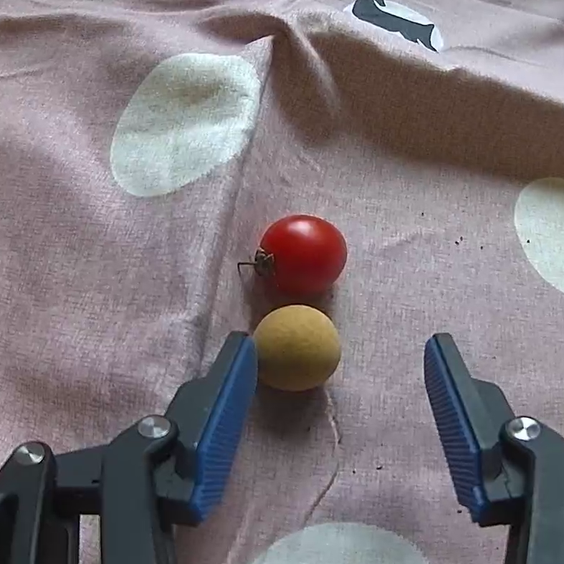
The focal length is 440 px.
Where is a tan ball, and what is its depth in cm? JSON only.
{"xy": [296, 339], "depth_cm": 12.4}
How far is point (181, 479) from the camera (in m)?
0.067
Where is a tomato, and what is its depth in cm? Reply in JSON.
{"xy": [300, 251], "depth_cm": 13.9}
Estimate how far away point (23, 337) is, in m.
0.115
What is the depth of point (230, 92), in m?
0.157
